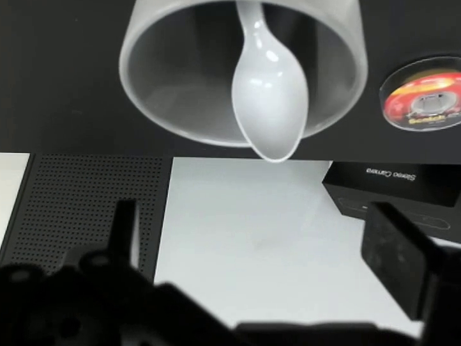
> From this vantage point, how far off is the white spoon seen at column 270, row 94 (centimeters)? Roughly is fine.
18 cm
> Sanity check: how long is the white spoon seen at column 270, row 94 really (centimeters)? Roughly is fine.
5 cm
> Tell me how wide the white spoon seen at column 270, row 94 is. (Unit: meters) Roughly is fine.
0.03 m
